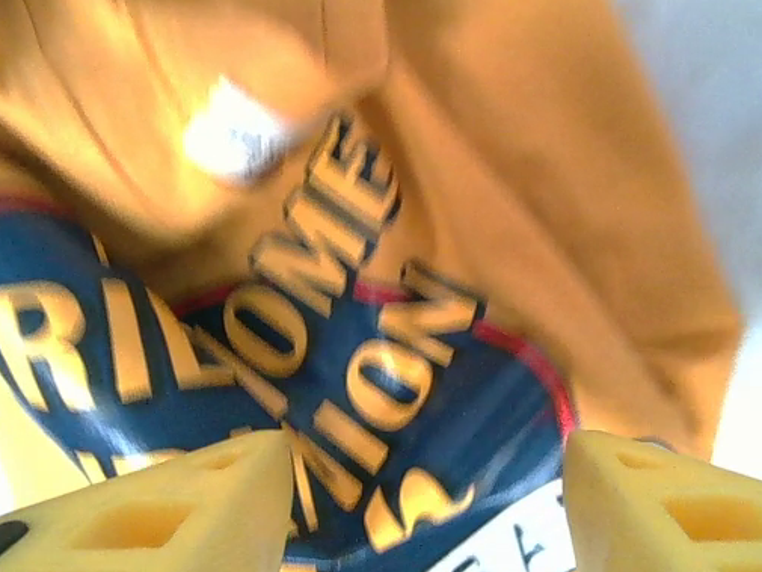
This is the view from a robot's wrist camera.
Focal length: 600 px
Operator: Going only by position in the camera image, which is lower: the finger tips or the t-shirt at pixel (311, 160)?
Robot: the finger tips
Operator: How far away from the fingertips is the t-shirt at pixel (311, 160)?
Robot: about 7.9 centimetres
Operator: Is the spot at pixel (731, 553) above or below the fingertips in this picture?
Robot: below
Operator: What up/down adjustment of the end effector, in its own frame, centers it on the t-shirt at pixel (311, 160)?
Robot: 2.6 centimetres up
